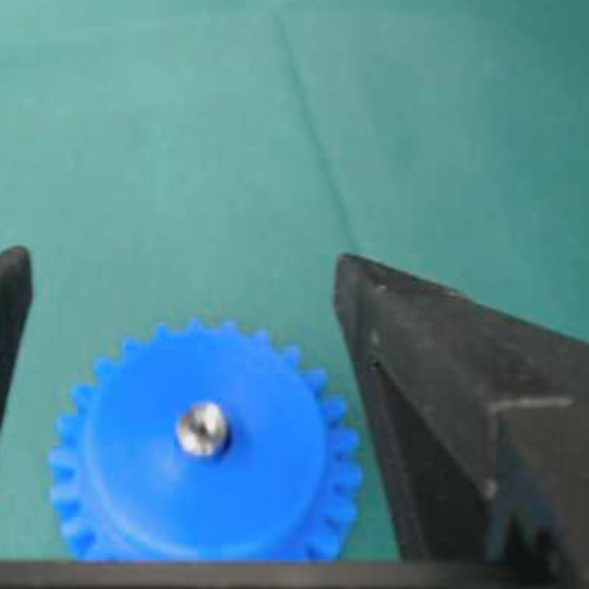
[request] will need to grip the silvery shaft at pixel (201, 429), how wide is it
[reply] roughly 1.2 centimeters
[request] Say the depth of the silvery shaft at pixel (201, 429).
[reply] I'd say 23.0 centimeters.
